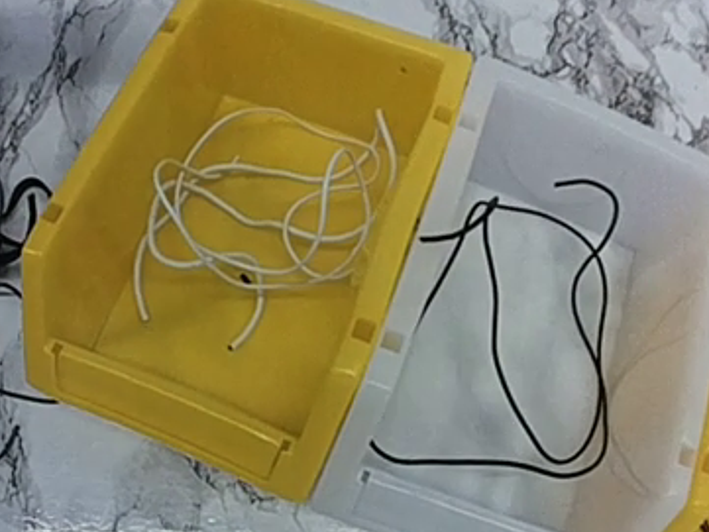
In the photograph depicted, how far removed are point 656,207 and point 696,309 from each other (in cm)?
6.0

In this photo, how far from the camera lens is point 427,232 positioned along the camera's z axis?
22.7cm

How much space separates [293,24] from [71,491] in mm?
215

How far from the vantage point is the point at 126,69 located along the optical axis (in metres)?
0.33

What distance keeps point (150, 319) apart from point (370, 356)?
0.12 meters

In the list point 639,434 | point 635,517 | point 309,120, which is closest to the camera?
point 635,517

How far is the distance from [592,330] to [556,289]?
1.00 inches

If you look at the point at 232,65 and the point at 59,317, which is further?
the point at 232,65

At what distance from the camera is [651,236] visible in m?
0.30

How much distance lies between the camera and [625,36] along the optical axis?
37.6 centimetres

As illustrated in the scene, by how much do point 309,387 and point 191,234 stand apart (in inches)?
3.43

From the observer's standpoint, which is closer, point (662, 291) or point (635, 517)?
point (635, 517)

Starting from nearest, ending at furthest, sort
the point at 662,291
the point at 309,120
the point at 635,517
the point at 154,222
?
the point at 635,517
the point at 662,291
the point at 154,222
the point at 309,120

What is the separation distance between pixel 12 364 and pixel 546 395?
0.783ft

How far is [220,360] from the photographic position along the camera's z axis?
279 mm

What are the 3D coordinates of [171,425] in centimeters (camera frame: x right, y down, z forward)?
(-6.6, 5.7, 23.5)

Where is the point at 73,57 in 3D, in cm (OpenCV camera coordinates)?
(-15.0, -11.5, 33.4)

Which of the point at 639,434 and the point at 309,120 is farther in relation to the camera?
the point at 309,120

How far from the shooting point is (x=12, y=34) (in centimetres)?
33.8

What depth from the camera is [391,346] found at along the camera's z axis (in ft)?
0.69

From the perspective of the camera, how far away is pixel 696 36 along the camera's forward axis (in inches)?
15.15

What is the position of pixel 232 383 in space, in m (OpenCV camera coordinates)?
(-0.050, 0.049, 0.275)

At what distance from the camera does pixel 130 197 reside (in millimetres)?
260
